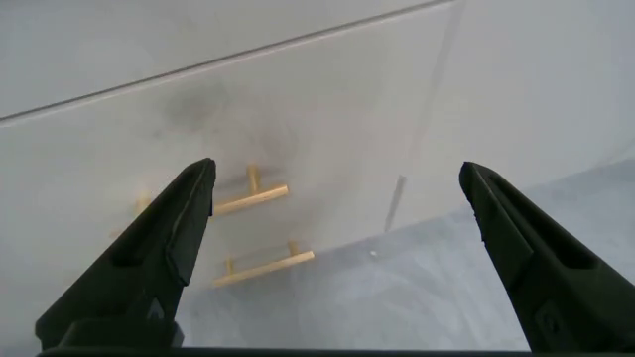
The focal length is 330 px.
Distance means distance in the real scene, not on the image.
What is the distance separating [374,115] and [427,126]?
0.254 feet

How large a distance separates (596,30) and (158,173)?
403 millimetres

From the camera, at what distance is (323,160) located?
0.320m

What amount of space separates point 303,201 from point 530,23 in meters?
0.270

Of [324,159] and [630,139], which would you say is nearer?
[324,159]

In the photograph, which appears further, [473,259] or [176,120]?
[473,259]

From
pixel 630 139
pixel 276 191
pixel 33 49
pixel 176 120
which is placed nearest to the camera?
pixel 33 49

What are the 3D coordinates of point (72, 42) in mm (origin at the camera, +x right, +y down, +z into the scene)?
(-119, -66, 158)

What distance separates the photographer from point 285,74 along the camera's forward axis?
8.57 inches

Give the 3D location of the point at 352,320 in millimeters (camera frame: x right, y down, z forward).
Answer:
(74, 286, 641)

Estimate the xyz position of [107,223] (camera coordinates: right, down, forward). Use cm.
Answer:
(-18.5, 4.2, 28.8)

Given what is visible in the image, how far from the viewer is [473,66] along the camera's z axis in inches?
10.99

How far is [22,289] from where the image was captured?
0.341 meters

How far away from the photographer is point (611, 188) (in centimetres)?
71.8

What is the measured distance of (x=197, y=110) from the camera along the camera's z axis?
21.7 centimetres

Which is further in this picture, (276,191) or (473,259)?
(473,259)

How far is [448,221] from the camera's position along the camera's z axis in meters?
0.719

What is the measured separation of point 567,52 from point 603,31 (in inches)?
1.26

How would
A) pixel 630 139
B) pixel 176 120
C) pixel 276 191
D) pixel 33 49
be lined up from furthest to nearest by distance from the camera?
pixel 630 139, pixel 276 191, pixel 176 120, pixel 33 49

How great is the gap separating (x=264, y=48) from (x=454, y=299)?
630mm

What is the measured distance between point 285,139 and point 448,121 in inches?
7.15

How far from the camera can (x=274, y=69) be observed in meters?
0.212

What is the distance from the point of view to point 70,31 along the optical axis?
0.154 metres
